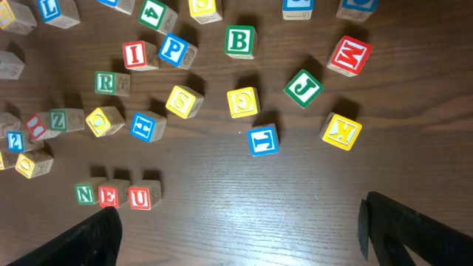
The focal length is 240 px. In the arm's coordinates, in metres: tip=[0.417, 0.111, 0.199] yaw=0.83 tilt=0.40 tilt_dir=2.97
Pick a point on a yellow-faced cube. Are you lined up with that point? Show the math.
Yellow-faced cube: at (244, 102)
Going straight down, the gripper lands at: (270, 149)
Gap right in the image ≈ -0.030 m
Gap up in the image ≈ 0.052 m
Image right, in the arm's axes = (cos(yaw), sin(yaw)) = (cos(0.83), sin(0.83)) = (0.675, 0.738)
Image up, in the arm's axes = (-sin(yaw), cos(yaw)) = (-0.738, 0.675)
Move = gap right × image right + gap up × image up = -0.030 × (0.675, 0.738) + 0.052 × (-0.738, 0.675) = (-0.059, 0.013) m
New position = tip + move = (0.417, 0.111) + (-0.059, 0.013) = (0.358, 0.124) m
Length of the move = √((-0.059)² + 0.013²) = 0.060 m
Lined up (within 0.02 m)? 0.060 ≥ 0.02, so no
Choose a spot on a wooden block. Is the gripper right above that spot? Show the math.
Wooden block: at (341, 130)
Going straight down, the gripper lands at: (270, 149)
Gap right in the image ≈ 0.070 m
Gap up in the image ≈ 0.024 m
Image right, in the arm's axes = (cos(yaw), sin(yaw)) = (cos(0.83), sin(0.83)) = (0.675, 0.738)
Image up, in the arm's axes = (-sin(yaw), cos(yaw)) = (-0.738, 0.675)
Move = gap right × image right + gap up × image up = 0.070 × (0.675, 0.738) + 0.024 × (-0.738, 0.675) = (0.030, 0.068) m
New position = tip + move = (0.417, 0.111) + (0.030, 0.068) = (0.447, 0.179) m
Length of the move = √(0.030² + 0.068²) = 0.074 m
Lined up (within 0.02 m)? 0.074 ≥ 0.02, so no
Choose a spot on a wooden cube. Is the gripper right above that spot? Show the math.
Wooden cube: at (18, 22)
Going straight down, the gripper lands at: (270, 149)
Gap right in the image ≈ -0.347 m
Gap up in the image ≈ 0.161 m
Image right, in the arm's axes = (cos(yaw), sin(yaw)) = (cos(0.83), sin(0.83)) = (0.675, 0.738)
Image up, in the arm's axes = (-sin(yaw), cos(yaw)) = (-0.738, 0.675)
Move = gap right × image right + gap up × image up = -0.347 × (0.675, 0.738) + 0.161 × (-0.738, 0.675) = (-0.353, -0.147) m
New position = tip + move = (0.417, 0.111) + (-0.353, -0.147) = (0.064, -0.036) m
Length of the move = √((-0.353)² + (-0.147)²) = 0.382 m
Lined up (within 0.02 m)? 0.382 ≥ 0.02, so no
